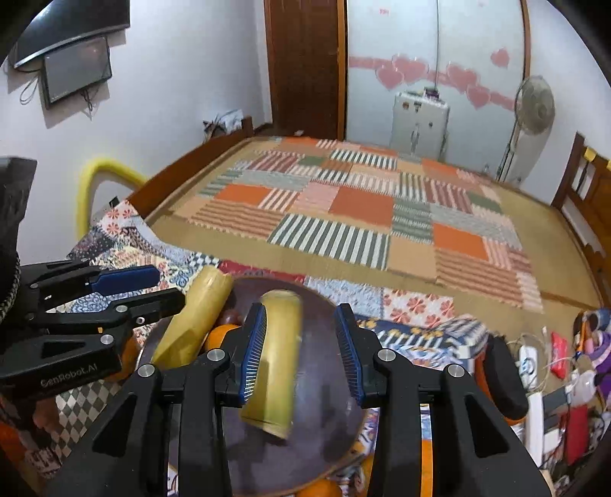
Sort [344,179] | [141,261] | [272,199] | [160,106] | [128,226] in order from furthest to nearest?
[160,106], [344,179], [272,199], [128,226], [141,261]

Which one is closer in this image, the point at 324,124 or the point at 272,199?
the point at 272,199

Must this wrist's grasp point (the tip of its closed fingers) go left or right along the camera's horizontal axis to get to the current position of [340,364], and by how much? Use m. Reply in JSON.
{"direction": "right", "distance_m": 0.032}

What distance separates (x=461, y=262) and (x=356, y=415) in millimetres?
534

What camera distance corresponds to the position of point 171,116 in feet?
4.089

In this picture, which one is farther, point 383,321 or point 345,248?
point 345,248

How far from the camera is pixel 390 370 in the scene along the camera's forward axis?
6.8 cm

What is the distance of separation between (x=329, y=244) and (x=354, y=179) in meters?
0.356

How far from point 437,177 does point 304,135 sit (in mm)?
2013

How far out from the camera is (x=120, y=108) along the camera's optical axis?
851mm

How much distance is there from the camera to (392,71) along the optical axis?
1.276 metres

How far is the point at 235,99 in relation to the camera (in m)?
1.846

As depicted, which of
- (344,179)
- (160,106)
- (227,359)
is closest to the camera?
(227,359)

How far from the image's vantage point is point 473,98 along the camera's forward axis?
1114 millimetres

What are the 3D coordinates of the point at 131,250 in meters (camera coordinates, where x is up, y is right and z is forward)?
(0.005, -0.267, 0.311)

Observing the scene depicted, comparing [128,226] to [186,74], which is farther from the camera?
[186,74]

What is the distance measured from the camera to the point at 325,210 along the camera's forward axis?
667 millimetres

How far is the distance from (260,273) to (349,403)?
389 mm

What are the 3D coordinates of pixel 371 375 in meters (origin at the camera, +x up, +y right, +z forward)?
(-0.042, 0.025, 0.070)

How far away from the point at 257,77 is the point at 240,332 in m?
2.812

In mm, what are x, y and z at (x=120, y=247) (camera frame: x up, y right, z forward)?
(10, -302, 318)

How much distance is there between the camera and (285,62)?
6.309ft

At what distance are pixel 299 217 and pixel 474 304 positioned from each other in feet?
1.634

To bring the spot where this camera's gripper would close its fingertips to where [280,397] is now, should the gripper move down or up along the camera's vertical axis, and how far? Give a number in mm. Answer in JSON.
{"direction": "down", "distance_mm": 56}

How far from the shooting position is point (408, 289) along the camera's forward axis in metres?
0.458

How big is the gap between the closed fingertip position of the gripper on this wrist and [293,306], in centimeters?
5.7

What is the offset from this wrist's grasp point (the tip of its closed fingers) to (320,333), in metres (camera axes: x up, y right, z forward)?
(-0.030, 0.017, 0.061)
